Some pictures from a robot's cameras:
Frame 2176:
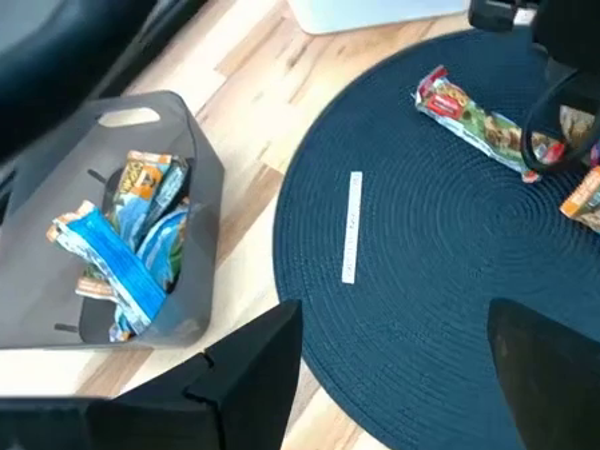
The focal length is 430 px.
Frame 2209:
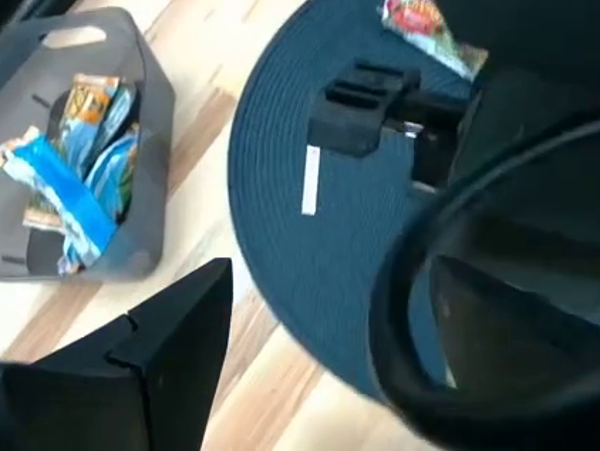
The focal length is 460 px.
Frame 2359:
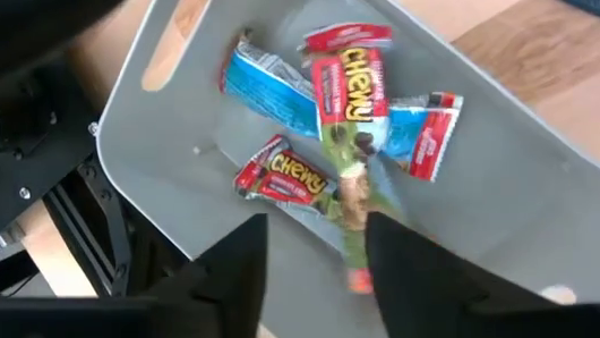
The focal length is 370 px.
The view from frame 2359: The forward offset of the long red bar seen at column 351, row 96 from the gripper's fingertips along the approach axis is 63 mm.
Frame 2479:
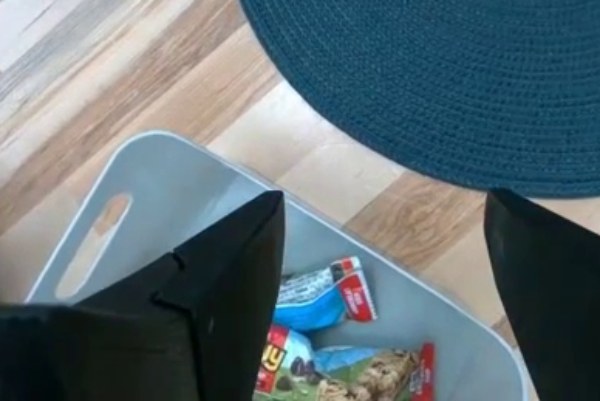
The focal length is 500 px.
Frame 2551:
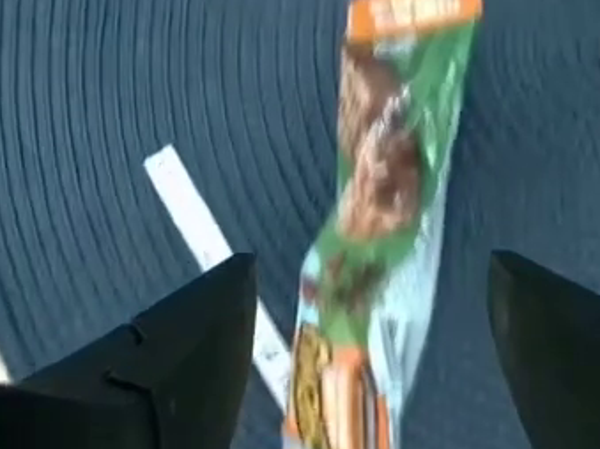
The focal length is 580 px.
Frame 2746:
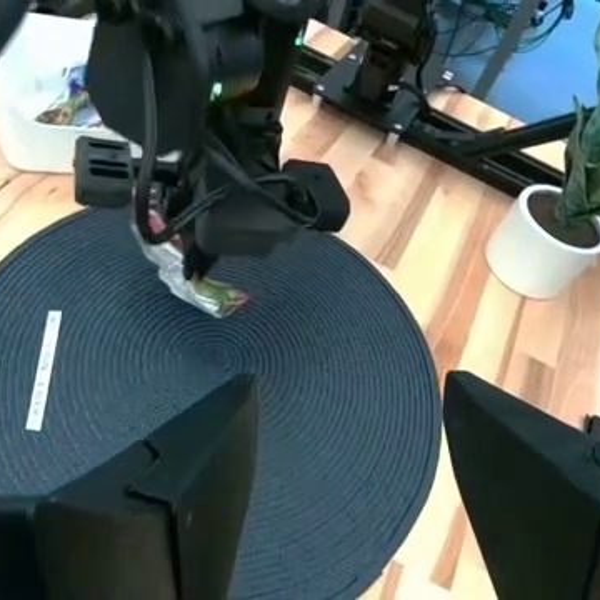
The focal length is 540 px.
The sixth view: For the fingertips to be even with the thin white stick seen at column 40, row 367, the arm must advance 251 mm.
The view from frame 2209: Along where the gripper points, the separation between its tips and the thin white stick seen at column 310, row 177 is 237 mm.
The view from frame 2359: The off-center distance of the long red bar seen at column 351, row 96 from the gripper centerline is 18 mm right.
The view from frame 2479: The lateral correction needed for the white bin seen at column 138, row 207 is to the left.
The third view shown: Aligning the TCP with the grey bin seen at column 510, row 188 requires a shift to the right.
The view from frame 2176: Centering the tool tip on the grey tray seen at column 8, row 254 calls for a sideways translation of 270 mm left.
